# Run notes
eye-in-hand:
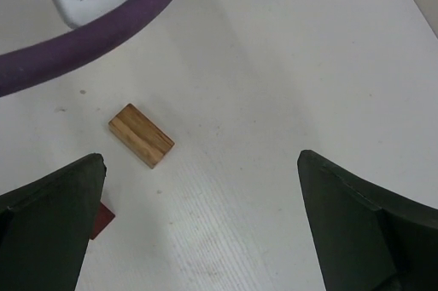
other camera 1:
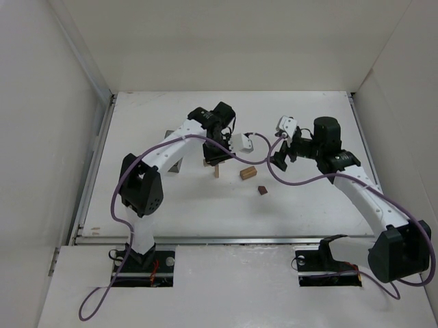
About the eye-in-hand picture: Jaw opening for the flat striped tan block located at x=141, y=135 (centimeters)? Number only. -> 3.2
